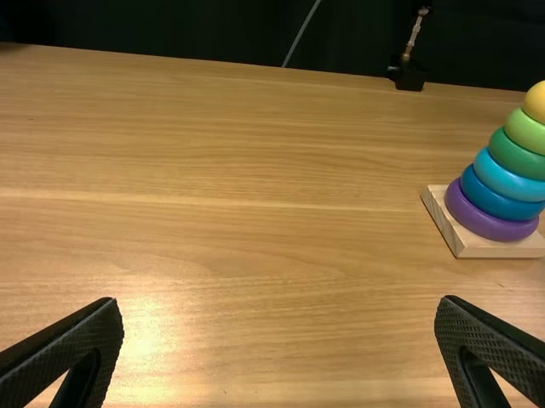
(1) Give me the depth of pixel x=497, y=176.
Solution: Around 26.0 centimeters.
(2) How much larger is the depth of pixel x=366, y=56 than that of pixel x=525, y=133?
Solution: Around 41.5 centimeters.
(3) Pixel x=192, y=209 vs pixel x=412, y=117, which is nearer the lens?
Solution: Pixel x=192, y=209.
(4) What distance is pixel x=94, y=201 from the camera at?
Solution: Around 29.3 centimeters.
